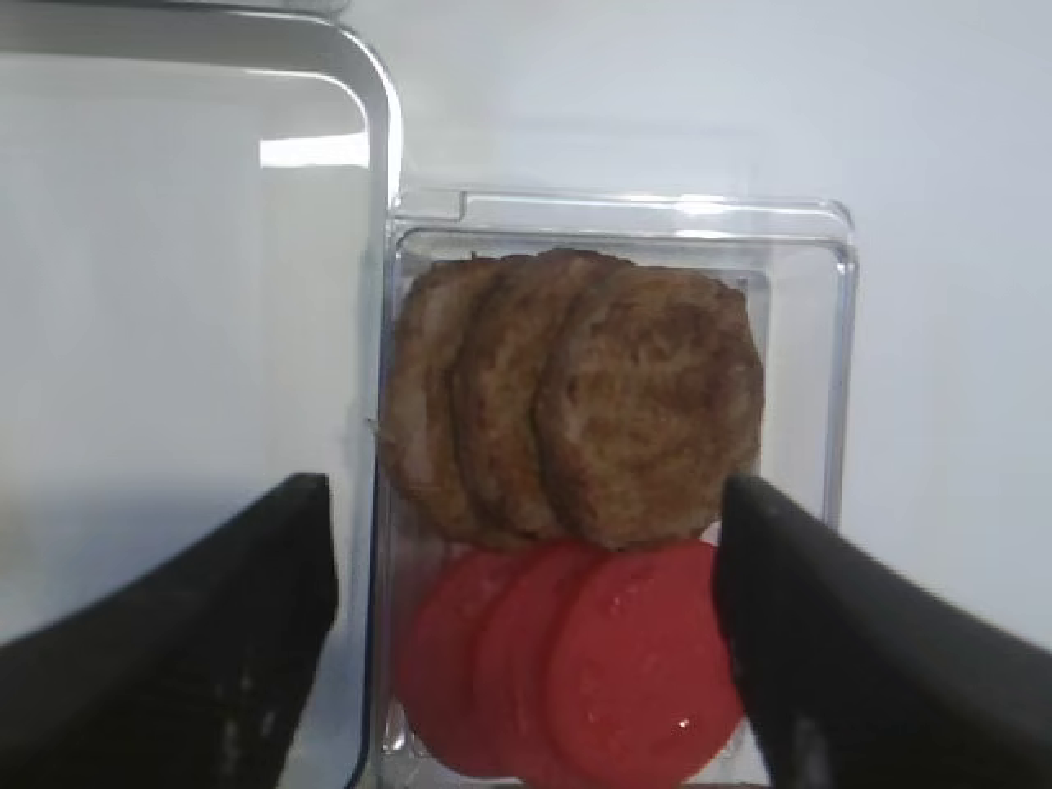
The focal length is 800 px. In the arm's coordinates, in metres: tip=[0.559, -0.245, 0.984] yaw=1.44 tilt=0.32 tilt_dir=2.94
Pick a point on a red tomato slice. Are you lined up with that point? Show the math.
Red tomato slice: pixel (645, 705)
Where the gripper would land: (518, 441)
Gap right in the picture ≈ 0.042 m
Gap up in the picture ≈ -0.092 m
Picture right, in the arm's axes = (cos(yaw), sin(yaw)) = (cos(1.44), sin(1.44)) = (0.130, 0.991)
Picture up, in the arm's axes = (-sin(yaw), cos(yaw)) = (-0.991, 0.130)
Move = gap right × picture right + gap up × picture up = 0.042 × (0.130, 0.991) + (-0.092) × (-0.991, 0.130) = (0.097, 0.030) m
Goal = tip + move = (0.559, -0.245) + (0.097, 0.030) = (0.656, -0.215) m
Length of the move = √(0.097² + 0.030²) = 0.102 m
Lined up (within 0.02 m)? 0.102 ≥ 0.02, so no
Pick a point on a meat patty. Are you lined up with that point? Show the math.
Meat patty: pixel (648, 411)
Where the gripper would land: (518, 441)
Gap right in the picture ≈ 0.039 m
Gap up in the picture ≈ 0.006 m
Picture right, in the arm's axes = (cos(yaw), sin(yaw)) = (cos(1.44), sin(1.44)) = (0.130, 0.991)
Picture up, in the arm's axes = (-sin(yaw), cos(yaw)) = (-0.991, 0.130)
Move = gap right × picture right + gap up × picture up = 0.039 × (0.130, 0.991) + 0.006 × (-0.991, 0.130) = (-0.001, 0.039) m
Goal = tip + move = (0.559, -0.245) + (-0.001, 0.039) = (0.558, -0.206) m
Length of the move = √((-0.001)² + 0.039²) = 0.039 m
Lined up (within 0.02 m)? 0.039 ≥ 0.02, so no
